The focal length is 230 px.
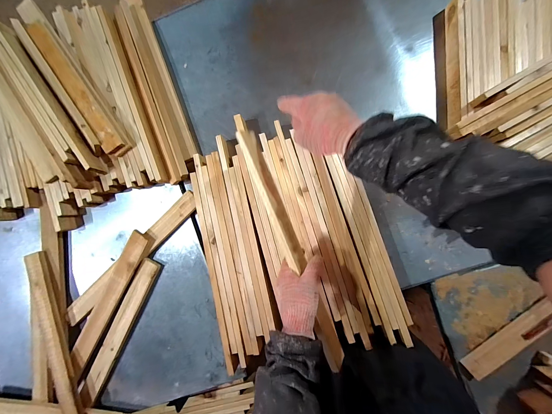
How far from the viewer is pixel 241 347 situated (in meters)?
0.563

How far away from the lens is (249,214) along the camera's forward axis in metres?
0.573

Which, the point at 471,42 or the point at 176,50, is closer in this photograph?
the point at 471,42

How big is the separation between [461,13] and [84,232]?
1.103 metres

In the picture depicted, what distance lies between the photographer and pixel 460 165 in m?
0.253

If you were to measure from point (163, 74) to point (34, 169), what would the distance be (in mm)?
425

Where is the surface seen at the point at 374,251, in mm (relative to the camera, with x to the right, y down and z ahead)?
(226, 101, 536)

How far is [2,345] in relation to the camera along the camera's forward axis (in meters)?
0.677

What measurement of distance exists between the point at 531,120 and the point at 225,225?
679 millimetres

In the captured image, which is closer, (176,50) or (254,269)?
(254,269)

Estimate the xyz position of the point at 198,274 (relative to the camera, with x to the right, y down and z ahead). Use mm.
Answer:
(-208, 180, 624)

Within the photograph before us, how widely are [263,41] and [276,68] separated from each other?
78 millimetres

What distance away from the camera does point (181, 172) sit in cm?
59.7

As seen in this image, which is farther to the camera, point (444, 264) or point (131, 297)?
point (131, 297)

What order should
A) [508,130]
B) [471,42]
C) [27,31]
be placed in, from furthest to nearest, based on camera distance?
[27,31] → [471,42] → [508,130]

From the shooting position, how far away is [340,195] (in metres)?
0.551

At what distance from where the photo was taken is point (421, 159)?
0.270m

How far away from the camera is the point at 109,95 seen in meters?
0.611

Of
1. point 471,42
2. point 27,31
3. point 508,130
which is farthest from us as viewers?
point 27,31

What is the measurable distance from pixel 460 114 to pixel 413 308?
107.2cm

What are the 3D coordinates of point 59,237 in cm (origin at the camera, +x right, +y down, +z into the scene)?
(-60.2, 8.6, 64.8)

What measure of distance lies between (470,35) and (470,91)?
0.423 ft

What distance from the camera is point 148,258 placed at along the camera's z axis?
628 mm
